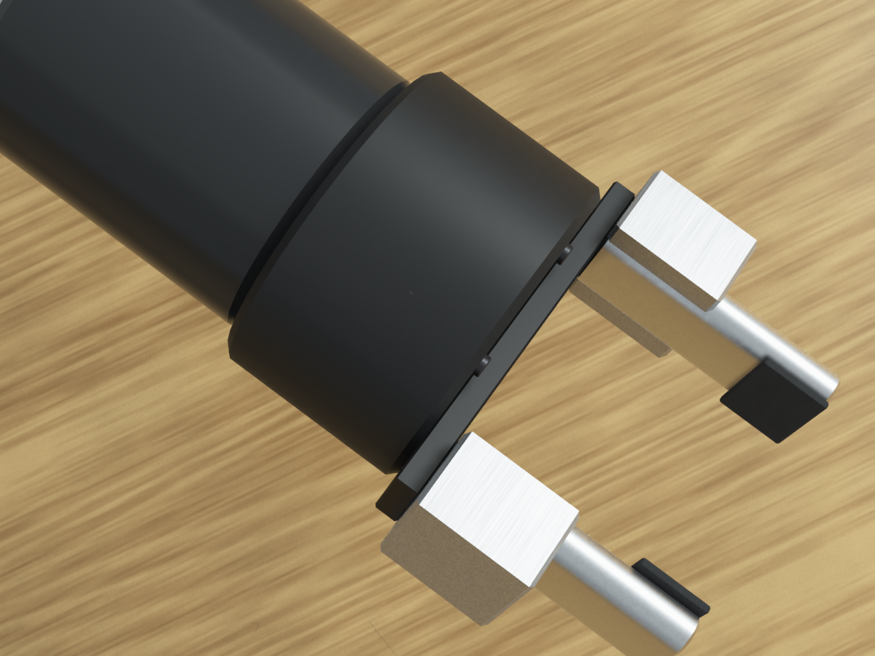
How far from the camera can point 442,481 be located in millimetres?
306

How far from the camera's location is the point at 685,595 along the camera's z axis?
1.034ft

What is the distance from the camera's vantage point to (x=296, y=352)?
315 millimetres

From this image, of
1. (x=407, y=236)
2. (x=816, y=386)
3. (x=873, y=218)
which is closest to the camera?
(x=407, y=236)

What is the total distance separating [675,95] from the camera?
22.92 inches

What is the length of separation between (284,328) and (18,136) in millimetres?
71

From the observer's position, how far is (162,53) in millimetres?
312

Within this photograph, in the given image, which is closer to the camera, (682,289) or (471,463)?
(471,463)

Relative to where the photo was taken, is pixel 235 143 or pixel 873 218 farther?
pixel 873 218

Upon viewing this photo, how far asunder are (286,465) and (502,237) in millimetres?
273

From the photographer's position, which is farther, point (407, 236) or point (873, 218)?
point (873, 218)

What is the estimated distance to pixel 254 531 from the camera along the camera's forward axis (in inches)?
21.97

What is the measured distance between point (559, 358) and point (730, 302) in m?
0.222

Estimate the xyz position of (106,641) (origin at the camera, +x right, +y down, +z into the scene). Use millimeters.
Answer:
(-118, 112, 552)

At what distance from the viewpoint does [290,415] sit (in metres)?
0.564

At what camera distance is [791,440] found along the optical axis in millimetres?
562

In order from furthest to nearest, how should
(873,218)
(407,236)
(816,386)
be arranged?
(873,218) > (816,386) > (407,236)

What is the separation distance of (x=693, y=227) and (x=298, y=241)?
94 mm

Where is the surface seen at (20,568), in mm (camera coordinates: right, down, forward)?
(-149, 86, 556)

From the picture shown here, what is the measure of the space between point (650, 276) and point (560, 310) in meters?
0.223

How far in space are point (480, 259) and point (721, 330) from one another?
0.233 feet

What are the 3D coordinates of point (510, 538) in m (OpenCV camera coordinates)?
(0.014, 0.041, 0.305)

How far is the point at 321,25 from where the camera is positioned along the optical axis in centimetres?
33.1
